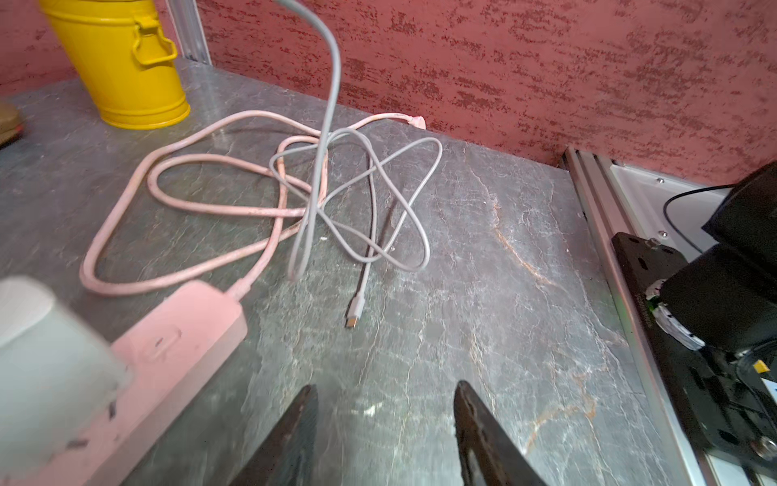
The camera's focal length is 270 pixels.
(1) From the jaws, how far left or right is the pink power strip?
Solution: 11.5 cm to the left.
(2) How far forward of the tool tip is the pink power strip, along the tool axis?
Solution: ~4.7 cm.
